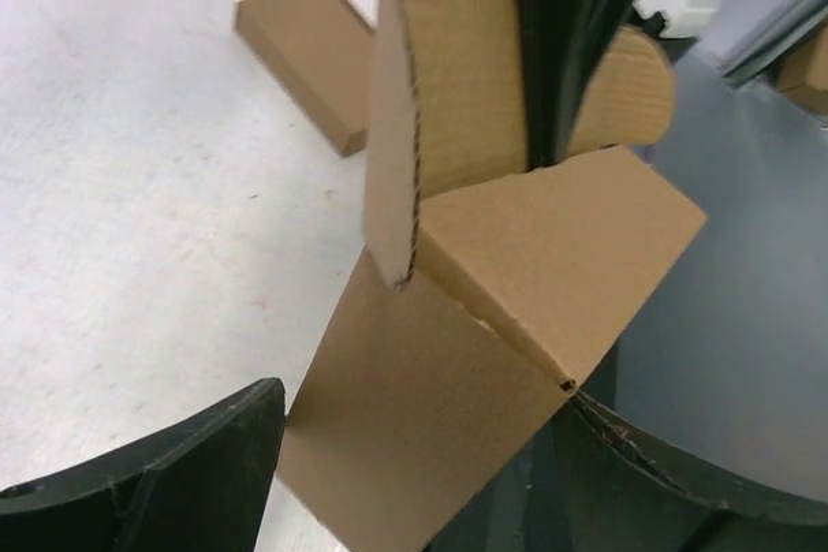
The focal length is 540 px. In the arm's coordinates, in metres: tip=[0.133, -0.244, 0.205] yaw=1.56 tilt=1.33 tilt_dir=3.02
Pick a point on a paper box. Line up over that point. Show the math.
Paper box: pixel (499, 279)
Going straight down, the gripper lands at: (416, 395)
Gap right in the picture ≈ -0.002 m
Gap up in the picture ≈ 0.008 m
Picture right, in the arm's axes = (cos(yaw), sin(yaw)) = (cos(1.56), sin(1.56)) = (0.011, 1.000)
Picture up, in the arm's axes = (-sin(yaw), cos(yaw)) = (-1.000, 0.011)
Move = gap right × picture right + gap up × picture up = -0.002 × (0.011, 1.000) + 0.008 × (-1.000, 0.011) = (-0.008, -0.002) m
Goal = tip + move = (0.133, -0.244) + (-0.008, -0.002) = (0.125, -0.246) m
Distance to move = √((-0.008)² + (-0.002)²) = 0.008 m
Lined up before moving (within 0.02 m)? 0.008 < 0.02, so yes
